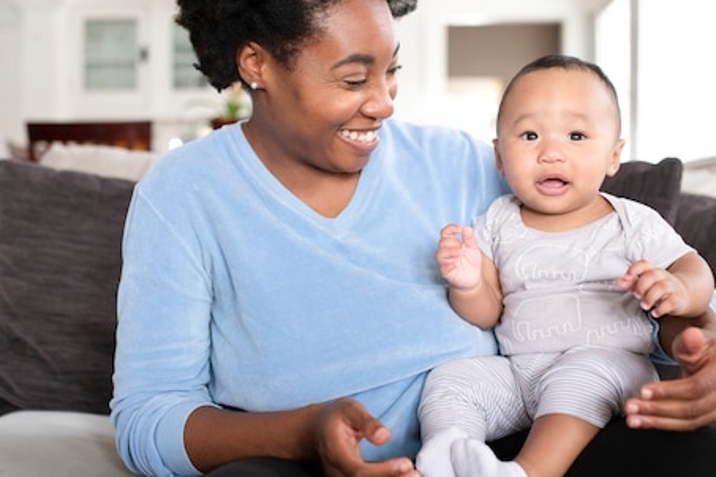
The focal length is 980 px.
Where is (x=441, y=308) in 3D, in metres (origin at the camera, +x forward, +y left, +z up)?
(1.16, -0.10, -0.08)

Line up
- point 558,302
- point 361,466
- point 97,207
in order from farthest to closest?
1. point 97,207
2. point 558,302
3. point 361,466

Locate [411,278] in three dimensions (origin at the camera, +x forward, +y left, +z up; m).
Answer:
(1.18, -0.06, -0.05)

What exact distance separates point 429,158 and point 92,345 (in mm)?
812

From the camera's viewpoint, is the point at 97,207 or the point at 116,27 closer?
the point at 97,207

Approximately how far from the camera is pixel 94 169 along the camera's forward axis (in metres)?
2.13

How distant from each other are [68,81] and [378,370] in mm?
6035

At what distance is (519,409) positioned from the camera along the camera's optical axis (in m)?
1.10

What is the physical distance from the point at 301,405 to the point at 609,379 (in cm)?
34

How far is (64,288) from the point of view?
1.81 metres

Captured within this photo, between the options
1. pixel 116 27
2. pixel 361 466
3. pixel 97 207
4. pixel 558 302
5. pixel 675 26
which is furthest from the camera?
pixel 116 27

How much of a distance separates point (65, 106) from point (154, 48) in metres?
0.72

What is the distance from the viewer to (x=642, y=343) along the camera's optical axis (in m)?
1.11

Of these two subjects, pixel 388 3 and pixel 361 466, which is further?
pixel 388 3

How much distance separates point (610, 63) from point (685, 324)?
571 cm

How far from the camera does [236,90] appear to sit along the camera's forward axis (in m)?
4.26

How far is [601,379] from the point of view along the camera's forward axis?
3.34ft

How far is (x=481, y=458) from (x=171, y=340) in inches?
15.9

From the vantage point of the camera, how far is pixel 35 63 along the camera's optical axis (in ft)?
21.5

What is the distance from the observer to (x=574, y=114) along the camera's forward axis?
1.17m

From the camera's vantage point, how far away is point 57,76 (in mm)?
6610

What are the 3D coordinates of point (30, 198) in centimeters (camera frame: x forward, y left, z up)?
(186, 62, 8)

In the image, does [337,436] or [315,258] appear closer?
[337,436]
